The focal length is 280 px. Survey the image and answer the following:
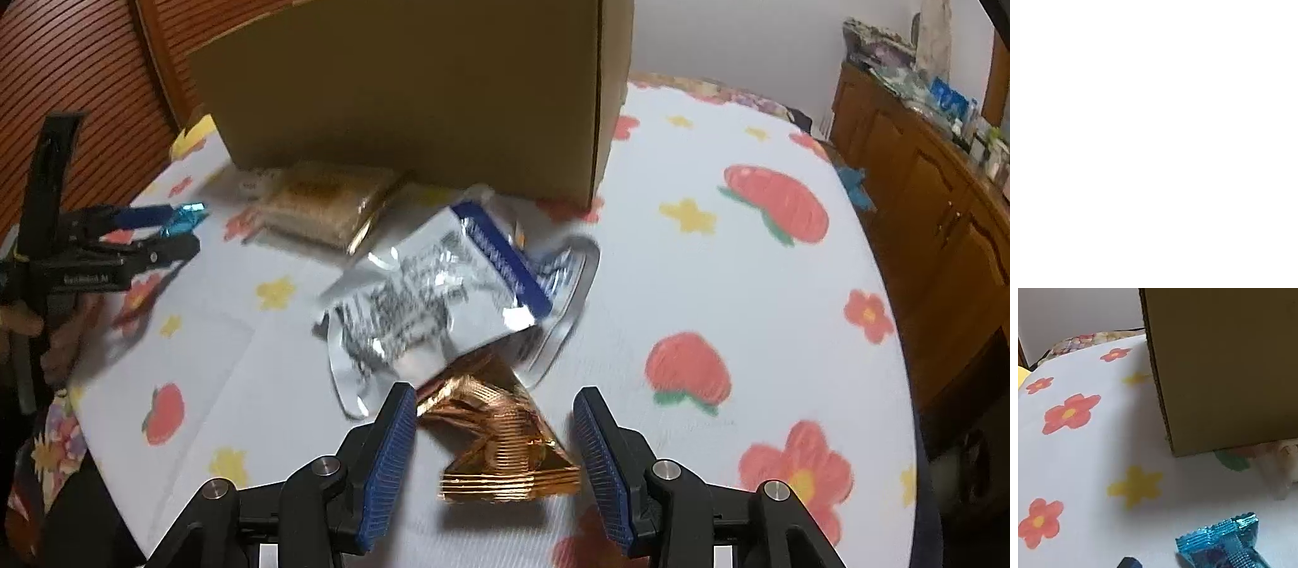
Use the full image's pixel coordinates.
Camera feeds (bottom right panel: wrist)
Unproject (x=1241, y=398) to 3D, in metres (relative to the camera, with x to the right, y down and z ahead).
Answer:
(0.043, -0.016, 0.143)

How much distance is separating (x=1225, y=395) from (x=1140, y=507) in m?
0.073

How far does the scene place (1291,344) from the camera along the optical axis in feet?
0.395

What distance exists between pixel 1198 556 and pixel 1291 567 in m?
0.042

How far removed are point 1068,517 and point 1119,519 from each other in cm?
3.4

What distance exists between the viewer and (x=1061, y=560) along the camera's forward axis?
0.131 metres

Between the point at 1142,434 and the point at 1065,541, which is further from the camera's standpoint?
the point at 1142,434

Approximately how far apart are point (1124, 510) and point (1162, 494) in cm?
2.3

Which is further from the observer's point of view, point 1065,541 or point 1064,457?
point 1064,457

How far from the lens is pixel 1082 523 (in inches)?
5.76

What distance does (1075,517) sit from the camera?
0.495 ft

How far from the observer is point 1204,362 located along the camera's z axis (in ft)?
0.429

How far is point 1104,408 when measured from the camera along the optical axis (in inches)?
9.14

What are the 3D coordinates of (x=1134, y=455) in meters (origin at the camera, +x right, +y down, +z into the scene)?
(-0.015, 0.017, 0.178)

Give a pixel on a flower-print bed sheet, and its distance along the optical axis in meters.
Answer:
(1058, 466), 0.188 meters

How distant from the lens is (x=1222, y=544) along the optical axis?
0.337 ft

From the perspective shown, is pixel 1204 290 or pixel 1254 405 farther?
pixel 1254 405

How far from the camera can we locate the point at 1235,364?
130 millimetres
